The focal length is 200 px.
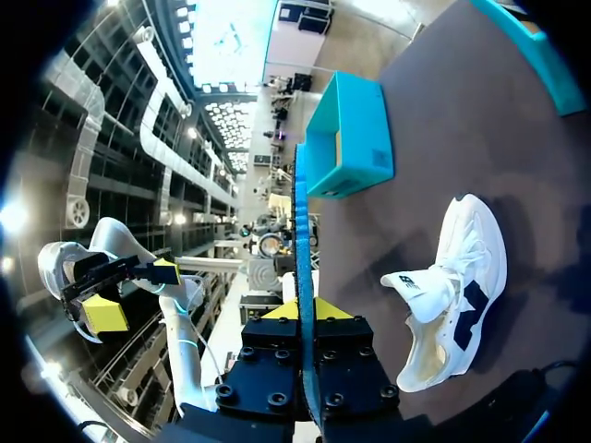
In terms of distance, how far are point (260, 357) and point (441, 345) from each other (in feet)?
0.694

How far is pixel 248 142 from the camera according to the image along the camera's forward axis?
250.57 inches

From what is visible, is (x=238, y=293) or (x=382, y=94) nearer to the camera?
(x=382, y=94)

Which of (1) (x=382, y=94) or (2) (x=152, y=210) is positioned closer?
(1) (x=382, y=94)

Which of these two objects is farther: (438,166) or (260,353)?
(438,166)

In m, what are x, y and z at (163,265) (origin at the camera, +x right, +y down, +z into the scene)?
(-0.156, 0.041, 0.165)

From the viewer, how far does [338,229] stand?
761 mm

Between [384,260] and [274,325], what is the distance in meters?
0.436

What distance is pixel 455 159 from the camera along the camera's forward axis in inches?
9.65

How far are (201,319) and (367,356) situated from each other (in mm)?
7540

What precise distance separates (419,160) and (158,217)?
6.143m

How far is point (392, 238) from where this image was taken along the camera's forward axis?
16.94 inches

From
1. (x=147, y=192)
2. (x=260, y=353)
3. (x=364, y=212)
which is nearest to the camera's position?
(x=260, y=353)

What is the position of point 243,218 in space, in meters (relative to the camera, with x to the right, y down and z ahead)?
(-2.240, -0.301, 6.428)

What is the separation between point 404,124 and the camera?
0.368m

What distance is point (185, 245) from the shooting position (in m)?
5.919

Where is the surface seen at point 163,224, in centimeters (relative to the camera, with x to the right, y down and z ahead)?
(-434.1, -6.9, 467.1)

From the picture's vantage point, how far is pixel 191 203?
593.1 centimetres

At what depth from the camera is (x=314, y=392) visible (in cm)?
7.4

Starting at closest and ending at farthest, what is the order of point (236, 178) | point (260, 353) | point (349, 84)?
1. point (260, 353)
2. point (349, 84)
3. point (236, 178)

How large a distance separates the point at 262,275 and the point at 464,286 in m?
3.244

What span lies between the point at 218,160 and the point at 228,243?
3.115m

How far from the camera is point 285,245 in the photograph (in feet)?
10.923
